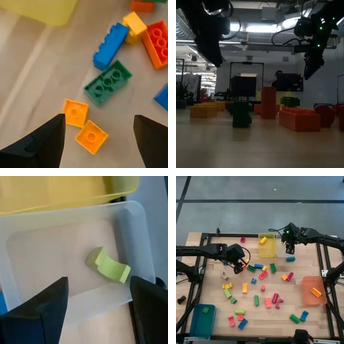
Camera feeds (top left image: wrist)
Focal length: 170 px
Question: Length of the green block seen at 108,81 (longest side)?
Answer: around 6.6 centimeters

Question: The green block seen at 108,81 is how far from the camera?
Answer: The green block seen at 108,81 sits about 23.1 centimeters away.

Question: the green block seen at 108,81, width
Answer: It measures about 3.3 centimeters.

